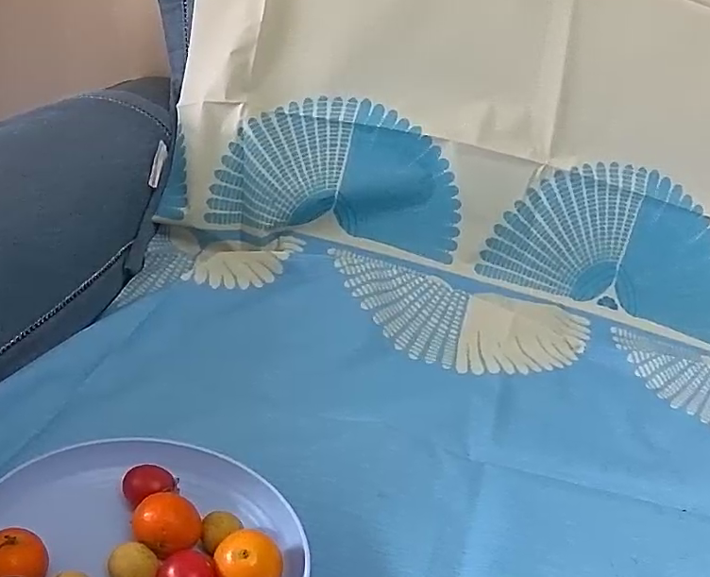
Comparing how far the spot at pixel (513, 517) and the spot at pixel (335, 133) are from the camera, the farther is the spot at pixel (335, 133).
The estimated depth of the spot at pixel (115, 573) from the camera is 32.6cm.
The distance between the lens and the spot at pixel (509, 347) is 61.1cm.
The z-distance from the camera to the spot at pixel (545, 198) is 67.4cm.
The z-distance from the camera to the spot at pixel (661, 426) is 53.9cm.
From the lens, the spot at pixel (107, 209) is about 61.5cm away.
